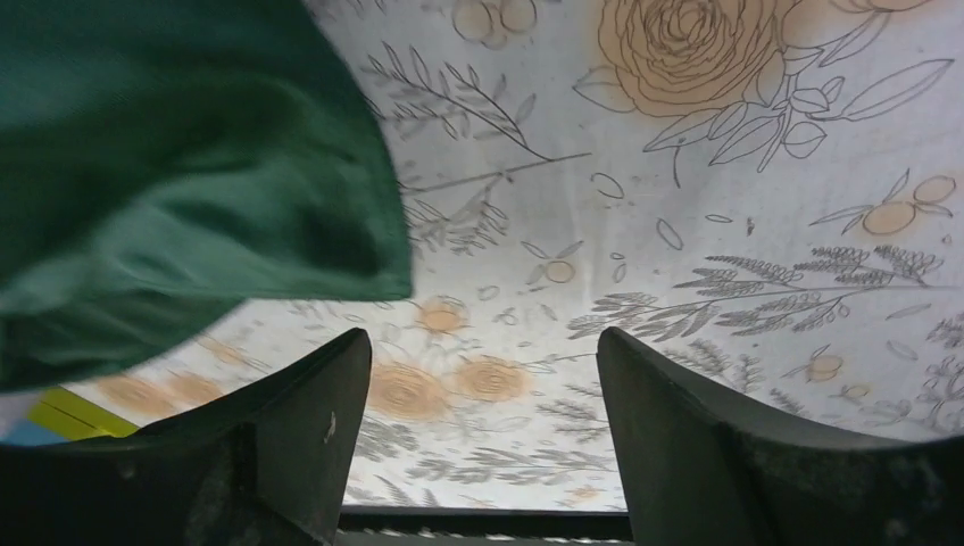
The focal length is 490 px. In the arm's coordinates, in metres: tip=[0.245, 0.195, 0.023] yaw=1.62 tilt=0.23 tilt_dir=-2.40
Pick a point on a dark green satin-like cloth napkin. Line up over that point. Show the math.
Dark green satin-like cloth napkin: at (199, 188)
Where the gripper would land: (494, 290)
Gap right in the image: about -0.086 m
Gap up in the image: about 0.038 m
Image right, in the arm's axes = (cos(yaw), sin(yaw)) = (cos(1.62), sin(1.62)) = (-0.049, 0.999)
Image up, in the arm's axes = (-sin(yaw), cos(yaw)) = (-0.999, -0.049)
Move = gap right * image right + gap up * image up = -0.086 * (-0.049, 0.999) + 0.038 * (-0.999, -0.049) = (-0.034, -0.088) m
New position = tip + move = (0.245, 0.195) + (-0.034, -0.088) = (0.211, 0.107) m
Distance to move = sqrt((-0.034)^2 + (-0.088)^2) = 0.094 m
Lined up before moving (within 0.02 m)? 0.094 >= 0.02, so no
